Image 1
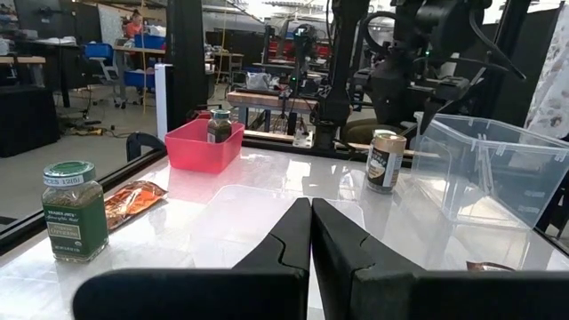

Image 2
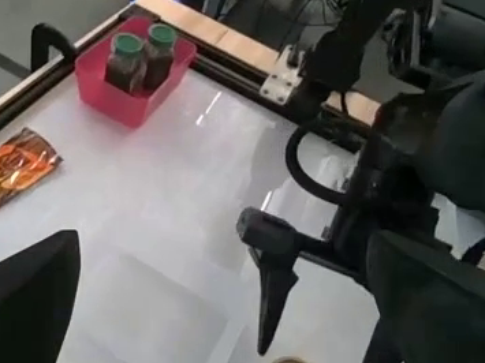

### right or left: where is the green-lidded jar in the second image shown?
Left

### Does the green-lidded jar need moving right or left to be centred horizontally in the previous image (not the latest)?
Right

